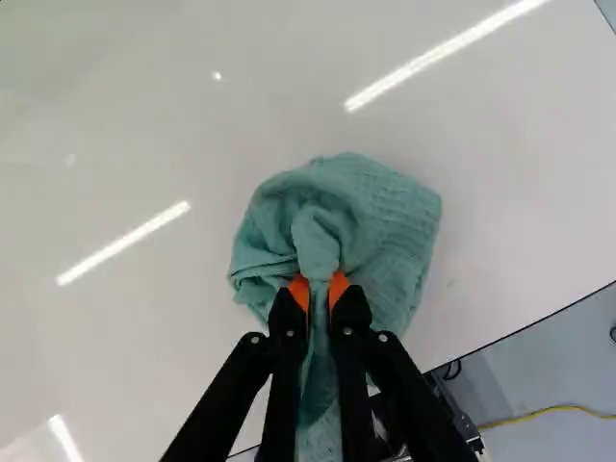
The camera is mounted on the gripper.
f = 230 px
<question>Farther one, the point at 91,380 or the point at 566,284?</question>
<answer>point at 91,380</answer>
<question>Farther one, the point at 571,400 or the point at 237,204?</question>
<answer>point at 571,400</answer>
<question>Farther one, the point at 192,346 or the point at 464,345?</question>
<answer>point at 192,346</answer>
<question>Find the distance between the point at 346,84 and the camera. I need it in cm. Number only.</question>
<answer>19.8</answer>
